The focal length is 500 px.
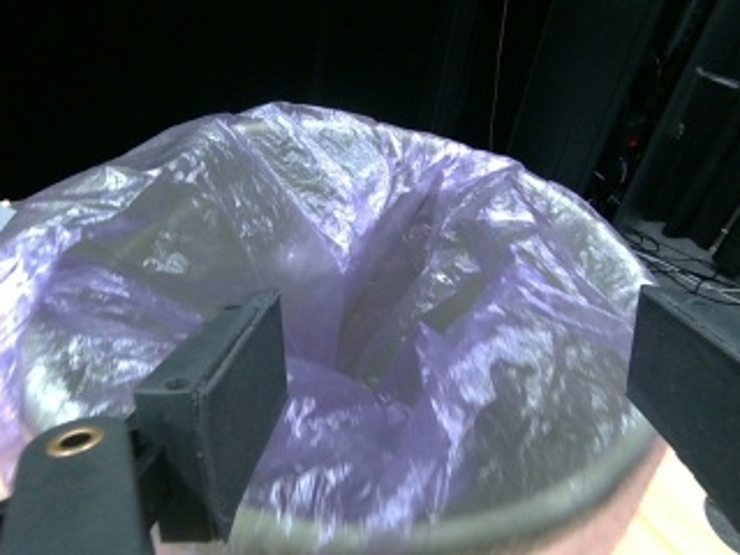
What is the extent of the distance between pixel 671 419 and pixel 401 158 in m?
0.190

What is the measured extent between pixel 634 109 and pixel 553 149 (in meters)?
0.352

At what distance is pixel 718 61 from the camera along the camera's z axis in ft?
4.398

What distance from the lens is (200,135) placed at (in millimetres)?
179

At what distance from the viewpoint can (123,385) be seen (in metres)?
0.125

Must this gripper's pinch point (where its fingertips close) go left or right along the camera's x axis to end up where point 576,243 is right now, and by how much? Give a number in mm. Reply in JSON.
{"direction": "right", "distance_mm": 70}

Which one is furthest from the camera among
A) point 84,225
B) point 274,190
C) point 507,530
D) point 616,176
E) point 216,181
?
point 616,176

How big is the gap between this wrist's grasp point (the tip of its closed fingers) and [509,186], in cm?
13.7

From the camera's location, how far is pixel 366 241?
22.0 centimetres

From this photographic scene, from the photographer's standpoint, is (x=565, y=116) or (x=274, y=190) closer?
(x=274, y=190)

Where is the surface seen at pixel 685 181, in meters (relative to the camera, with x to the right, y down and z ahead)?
(1.237, -0.376, 1.861)

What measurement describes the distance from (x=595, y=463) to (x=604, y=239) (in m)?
0.111

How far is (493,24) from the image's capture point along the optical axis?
1.351 metres

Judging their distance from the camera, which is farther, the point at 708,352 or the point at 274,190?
the point at 274,190

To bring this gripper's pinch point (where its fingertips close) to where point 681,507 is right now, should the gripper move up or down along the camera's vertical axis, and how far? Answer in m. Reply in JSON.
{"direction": "down", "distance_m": 0.152}

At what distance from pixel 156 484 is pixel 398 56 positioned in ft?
5.057

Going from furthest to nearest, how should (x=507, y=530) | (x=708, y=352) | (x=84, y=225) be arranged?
(x=84, y=225)
(x=507, y=530)
(x=708, y=352)

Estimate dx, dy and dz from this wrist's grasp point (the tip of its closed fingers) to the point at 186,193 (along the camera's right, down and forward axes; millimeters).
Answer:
(-75, -33, 51)

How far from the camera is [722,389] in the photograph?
0.070 metres

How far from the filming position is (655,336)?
0.087m

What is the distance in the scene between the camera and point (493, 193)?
0.745ft

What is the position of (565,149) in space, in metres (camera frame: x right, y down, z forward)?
(0.589, -0.386, 1.466)

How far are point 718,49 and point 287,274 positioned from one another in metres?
1.610

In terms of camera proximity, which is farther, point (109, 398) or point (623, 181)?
point (623, 181)

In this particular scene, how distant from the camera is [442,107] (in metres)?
1.509

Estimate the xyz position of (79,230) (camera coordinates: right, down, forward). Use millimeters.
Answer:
(-80, -13, 146)

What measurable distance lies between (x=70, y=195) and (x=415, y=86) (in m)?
1.510
